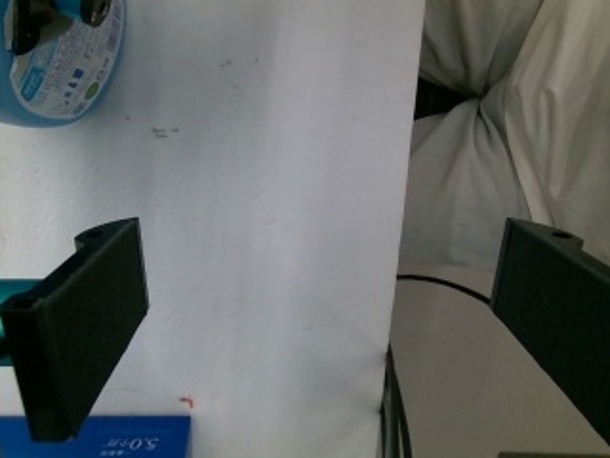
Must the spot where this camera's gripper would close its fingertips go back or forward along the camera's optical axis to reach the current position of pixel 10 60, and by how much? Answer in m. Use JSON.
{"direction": "forward", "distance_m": 0.024}

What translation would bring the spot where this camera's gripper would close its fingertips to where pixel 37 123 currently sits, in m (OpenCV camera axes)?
(-0.129, -0.057, 0.072)

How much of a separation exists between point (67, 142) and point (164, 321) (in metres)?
0.130

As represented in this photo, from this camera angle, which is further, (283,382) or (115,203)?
(283,382)

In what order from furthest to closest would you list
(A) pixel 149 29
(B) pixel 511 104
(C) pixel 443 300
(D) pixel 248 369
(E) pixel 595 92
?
(C) pixel 443 300
(B) pixel 511 104
(E) pixel 595 92
(D) pixel 248 369
(A) pixel 149 29

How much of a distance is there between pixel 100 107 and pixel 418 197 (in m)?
0.300

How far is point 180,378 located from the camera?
28.7 cm

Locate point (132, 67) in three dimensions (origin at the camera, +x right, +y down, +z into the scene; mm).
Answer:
(-103, -96, 241)

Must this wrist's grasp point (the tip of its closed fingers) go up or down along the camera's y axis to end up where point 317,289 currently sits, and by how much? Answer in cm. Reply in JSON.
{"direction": "down", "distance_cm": 3.4}

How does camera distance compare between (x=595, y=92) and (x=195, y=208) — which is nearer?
(x=195, y=208)

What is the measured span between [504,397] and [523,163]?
0.959 m

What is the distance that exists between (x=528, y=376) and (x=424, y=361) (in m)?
0.306

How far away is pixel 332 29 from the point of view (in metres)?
0.256

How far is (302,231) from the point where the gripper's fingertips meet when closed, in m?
0.165

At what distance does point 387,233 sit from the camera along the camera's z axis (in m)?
0.289

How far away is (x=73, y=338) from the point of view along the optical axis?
0.065 m

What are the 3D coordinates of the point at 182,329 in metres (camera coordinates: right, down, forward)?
(-0.085, 0.069, 0.279)

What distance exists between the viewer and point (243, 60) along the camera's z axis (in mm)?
250

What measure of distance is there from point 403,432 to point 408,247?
7.94 inches

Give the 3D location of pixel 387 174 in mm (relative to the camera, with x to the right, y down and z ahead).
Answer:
(55, -36, 280)

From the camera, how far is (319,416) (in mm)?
310

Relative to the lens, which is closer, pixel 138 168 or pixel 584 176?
pixel 138 168

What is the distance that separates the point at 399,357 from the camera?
1.064m

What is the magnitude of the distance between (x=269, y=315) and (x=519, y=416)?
115.7cm

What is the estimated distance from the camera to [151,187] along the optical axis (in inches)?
10.11

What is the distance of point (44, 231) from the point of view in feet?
0.824

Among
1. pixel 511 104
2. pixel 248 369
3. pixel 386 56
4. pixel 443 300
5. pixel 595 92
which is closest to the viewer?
pixel 386 56
